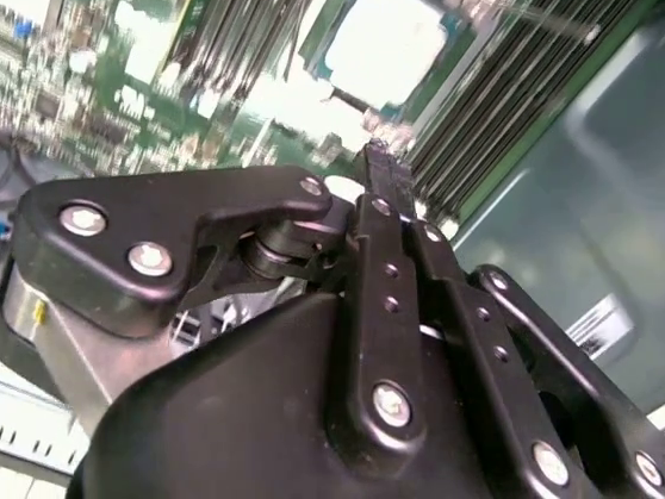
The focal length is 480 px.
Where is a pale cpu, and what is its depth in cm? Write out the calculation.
Pixel: (387, 41)
Opposite edges: (345, 19), (424, 74)
Size in the image = sqrt((424 - 345)^2 + (74 - 19)^2) = 96 px
True size: about 4.3 cm
Depth = focal length * true size / size in the image = 480 * 4.3 / 96 = 21.5 cm
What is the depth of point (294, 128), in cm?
23.9
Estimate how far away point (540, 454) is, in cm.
6.6
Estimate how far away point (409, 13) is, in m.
0.202
